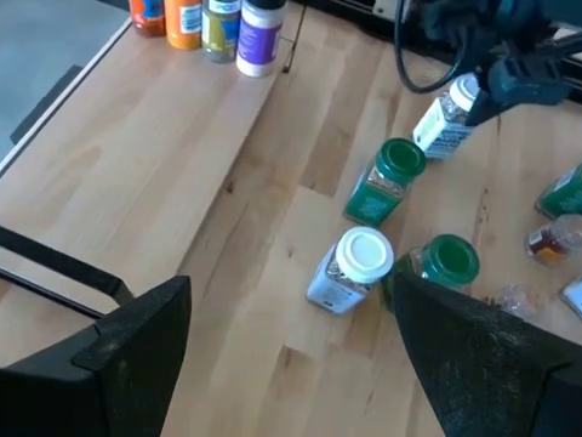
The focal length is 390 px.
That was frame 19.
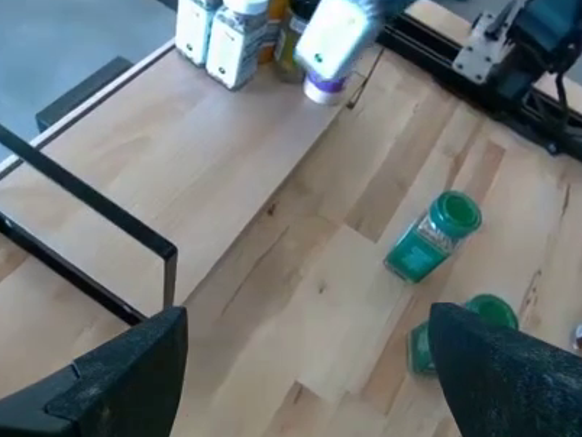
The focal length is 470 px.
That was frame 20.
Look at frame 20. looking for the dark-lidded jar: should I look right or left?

Left.

